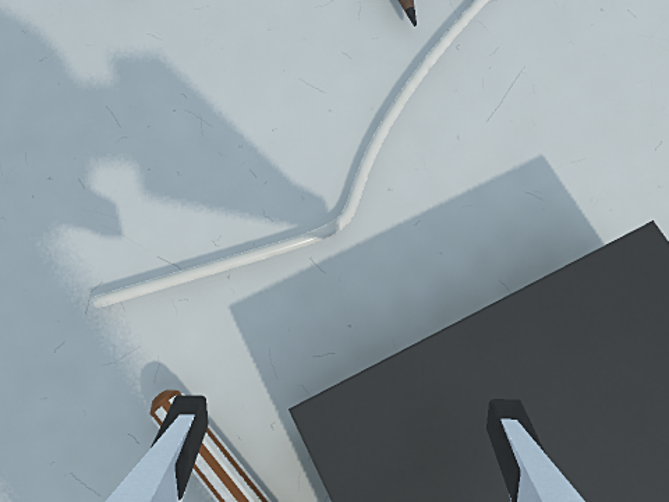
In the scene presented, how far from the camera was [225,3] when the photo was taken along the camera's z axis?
0.976 feet

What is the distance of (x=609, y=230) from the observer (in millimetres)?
261

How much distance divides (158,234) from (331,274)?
77 mm

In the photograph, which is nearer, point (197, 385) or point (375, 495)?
point (375, 495)

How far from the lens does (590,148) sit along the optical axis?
273mm

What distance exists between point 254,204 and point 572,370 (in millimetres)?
144

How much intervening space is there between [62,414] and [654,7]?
331mm

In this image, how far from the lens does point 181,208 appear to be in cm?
26.3

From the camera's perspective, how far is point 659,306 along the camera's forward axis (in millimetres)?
210

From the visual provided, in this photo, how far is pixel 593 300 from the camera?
210 mm

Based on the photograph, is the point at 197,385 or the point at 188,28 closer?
the point at 197,385

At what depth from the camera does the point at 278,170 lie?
269mm

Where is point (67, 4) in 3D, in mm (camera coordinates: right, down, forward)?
(-133, -123, 297)

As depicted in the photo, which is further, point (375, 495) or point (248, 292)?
point (248, 292)

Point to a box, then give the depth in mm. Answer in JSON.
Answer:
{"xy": [584, 382], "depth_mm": 201}

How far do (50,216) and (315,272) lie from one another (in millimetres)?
119

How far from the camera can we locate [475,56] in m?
0.289

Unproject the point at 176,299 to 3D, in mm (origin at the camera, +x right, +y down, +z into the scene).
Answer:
(-66, 20, 250)
